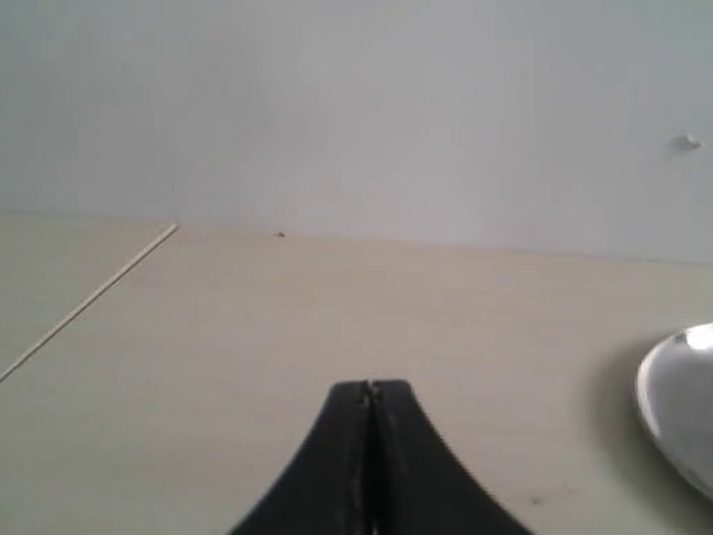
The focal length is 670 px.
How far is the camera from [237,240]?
734 millimetres

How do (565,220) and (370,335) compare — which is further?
(565,220)

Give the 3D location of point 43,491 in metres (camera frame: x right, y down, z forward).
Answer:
(-0.184, 0.131, 0.405)

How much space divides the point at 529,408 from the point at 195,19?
47.5cm

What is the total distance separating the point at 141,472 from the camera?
0.418m

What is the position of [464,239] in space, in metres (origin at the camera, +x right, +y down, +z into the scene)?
(0.114, -0.030, 0.710)

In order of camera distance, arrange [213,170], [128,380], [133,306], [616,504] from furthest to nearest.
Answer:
1. [213,170]
2. [133,306]
3. [128,380]
4. [616,504]

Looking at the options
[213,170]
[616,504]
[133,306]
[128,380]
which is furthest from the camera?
[213,170]

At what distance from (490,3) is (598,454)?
393 millimetres

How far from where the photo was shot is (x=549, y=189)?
667 millimetres

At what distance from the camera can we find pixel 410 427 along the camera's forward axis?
9.7 cm

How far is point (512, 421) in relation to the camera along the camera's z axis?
45.8cm

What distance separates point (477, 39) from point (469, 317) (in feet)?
0.835

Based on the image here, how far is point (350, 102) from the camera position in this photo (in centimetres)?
66.4

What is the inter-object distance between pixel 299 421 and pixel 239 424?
0.040 metres

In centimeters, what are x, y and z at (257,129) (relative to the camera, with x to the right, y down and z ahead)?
(-10.3, -14.3, 69.7)

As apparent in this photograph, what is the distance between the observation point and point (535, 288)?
63.0 cm

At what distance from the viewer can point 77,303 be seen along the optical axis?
61.1 cm

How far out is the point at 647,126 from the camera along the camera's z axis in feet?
2.035

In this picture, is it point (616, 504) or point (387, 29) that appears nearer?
point (616, 504)

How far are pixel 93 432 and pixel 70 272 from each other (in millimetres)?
263

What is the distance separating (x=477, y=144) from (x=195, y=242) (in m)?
0.316

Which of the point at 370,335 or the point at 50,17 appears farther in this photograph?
the point at 50,17
